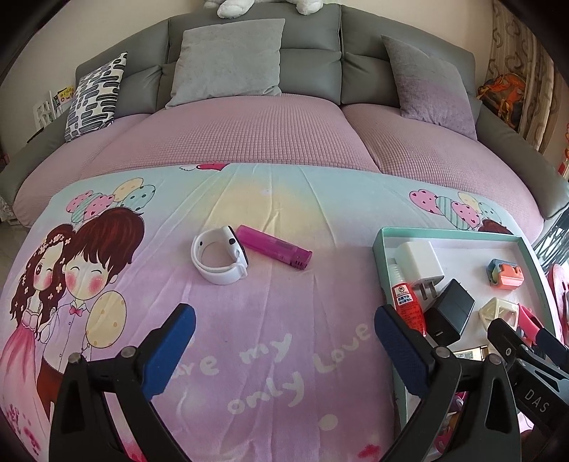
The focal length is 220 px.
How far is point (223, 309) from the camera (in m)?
0.178
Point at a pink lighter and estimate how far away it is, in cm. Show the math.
Location: (274, 249)
Edge pixels: (268, 257), (276, 237)
Apparent span = sqrt((276 - 268)**2 + (257 - 237)**2) = 22 px
Real span ~ 2.1 cm
Distance from the camera = focal length * real span / apparent span = 220 * 2.1 / 22 = 21.0 cm
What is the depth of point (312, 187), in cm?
27.7
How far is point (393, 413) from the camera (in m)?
0.118
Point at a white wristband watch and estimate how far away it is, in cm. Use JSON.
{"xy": [220, 256], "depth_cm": 21.2}
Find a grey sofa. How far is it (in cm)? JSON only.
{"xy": [309, 60], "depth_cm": 61.3}
